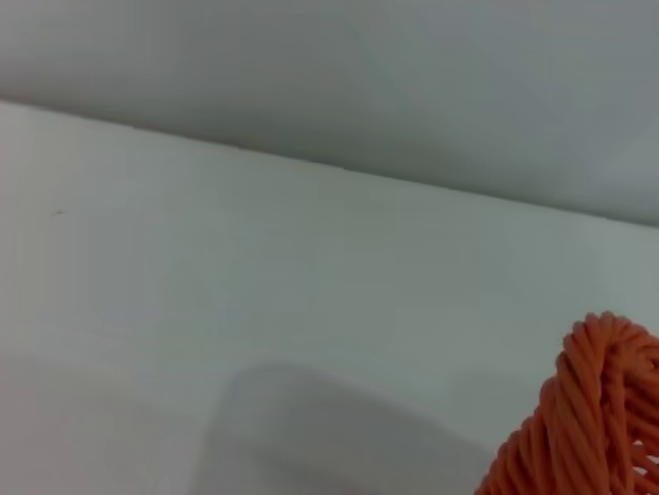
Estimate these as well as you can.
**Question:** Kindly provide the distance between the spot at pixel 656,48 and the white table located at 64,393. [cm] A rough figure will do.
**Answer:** 27

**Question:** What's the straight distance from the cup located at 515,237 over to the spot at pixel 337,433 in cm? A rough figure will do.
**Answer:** No cup in view

